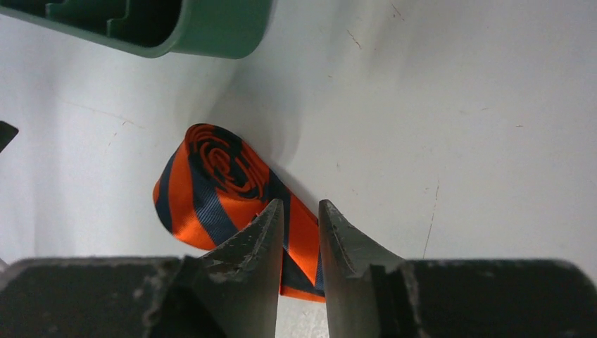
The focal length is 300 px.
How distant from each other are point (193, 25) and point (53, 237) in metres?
0.407

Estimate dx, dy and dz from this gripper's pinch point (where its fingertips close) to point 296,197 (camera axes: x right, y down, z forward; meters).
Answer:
(-0.003, 0.003, 0.078)

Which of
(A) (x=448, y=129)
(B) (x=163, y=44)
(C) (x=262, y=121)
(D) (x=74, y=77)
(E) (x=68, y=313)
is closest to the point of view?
(E) (x=68, y=313)

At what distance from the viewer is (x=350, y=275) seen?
6.2cm

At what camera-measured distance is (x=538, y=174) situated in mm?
163

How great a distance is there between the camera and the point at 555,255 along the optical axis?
0.548 feet

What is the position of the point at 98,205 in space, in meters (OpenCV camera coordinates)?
(-0.231, 0.042, 0.342)

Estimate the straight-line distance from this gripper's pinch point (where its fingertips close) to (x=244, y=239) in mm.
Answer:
57

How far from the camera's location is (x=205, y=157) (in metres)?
0.201

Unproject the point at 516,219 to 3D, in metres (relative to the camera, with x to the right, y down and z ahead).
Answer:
(0.123, 0.029, 0.172)

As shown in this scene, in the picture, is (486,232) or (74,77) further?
(74,77)

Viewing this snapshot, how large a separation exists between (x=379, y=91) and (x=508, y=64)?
0.069 meters

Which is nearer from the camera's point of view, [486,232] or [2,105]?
[486,232]

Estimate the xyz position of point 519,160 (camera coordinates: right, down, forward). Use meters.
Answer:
(0.121, -0.005, 0.166)

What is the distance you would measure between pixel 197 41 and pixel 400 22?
4.61 inches

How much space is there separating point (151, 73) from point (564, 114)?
29.8 cm

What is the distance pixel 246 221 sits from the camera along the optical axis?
203 mm

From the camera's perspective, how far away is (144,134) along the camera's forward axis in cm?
28.7

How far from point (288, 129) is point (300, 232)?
7.5 centimetres

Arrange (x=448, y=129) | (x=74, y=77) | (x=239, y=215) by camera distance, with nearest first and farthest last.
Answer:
(x=448, y=129) < (x=239, y=215) < (x=74, y=77)

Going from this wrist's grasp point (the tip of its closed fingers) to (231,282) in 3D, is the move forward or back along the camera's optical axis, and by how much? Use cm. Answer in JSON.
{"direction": "back", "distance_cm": 9.5}

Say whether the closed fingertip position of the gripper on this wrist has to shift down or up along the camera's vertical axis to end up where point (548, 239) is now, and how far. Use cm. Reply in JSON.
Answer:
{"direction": "down", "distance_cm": 2.1}

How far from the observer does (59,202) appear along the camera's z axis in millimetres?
376

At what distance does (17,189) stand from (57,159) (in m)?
0.121

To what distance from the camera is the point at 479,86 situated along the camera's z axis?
0.549ft

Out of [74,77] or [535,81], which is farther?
[74,77]

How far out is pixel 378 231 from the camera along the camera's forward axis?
0.207 meters
